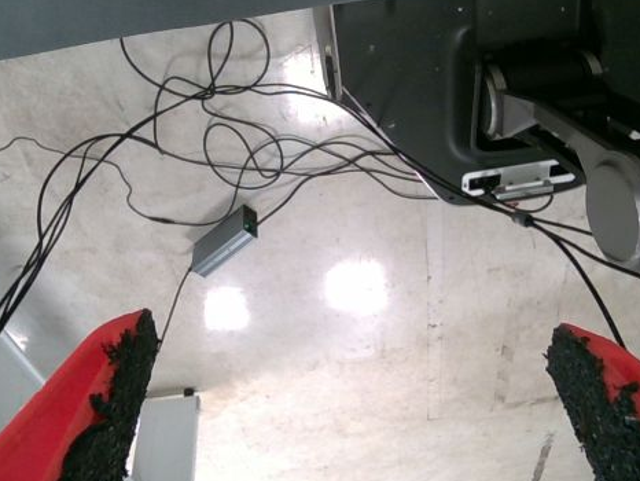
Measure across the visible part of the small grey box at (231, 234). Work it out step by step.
Physical size ≈ 22.4 cm
Edge pixels: (191, 266), (256, 215)
Size in the image = √((256 − 191)² + (266 − 215)²) = 83 px
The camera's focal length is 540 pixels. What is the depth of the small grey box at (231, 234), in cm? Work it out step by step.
Distance from the camera = focal length × physical size ÷ size in the image = 540 × 22.4 ÷ 83 = 145.7 cm
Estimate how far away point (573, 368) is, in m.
0.090
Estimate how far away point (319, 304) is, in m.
1.753
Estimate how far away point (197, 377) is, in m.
2.006
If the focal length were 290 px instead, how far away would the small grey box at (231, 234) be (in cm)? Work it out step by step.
Distance from the camera = focal length × physical size ÷ size in the image = 290 × 22.4 ÷ 83 = 78.3 cm
